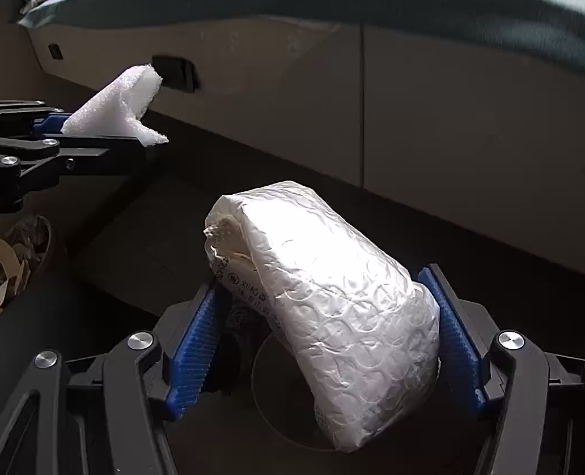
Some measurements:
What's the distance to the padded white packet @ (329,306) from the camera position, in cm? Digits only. 8.1
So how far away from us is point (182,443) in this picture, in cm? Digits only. 67.8
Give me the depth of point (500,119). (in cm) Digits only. 16.9
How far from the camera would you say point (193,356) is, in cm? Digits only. 8.4
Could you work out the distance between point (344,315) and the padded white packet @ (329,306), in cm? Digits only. 0.4
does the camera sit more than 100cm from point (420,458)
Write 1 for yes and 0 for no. 0
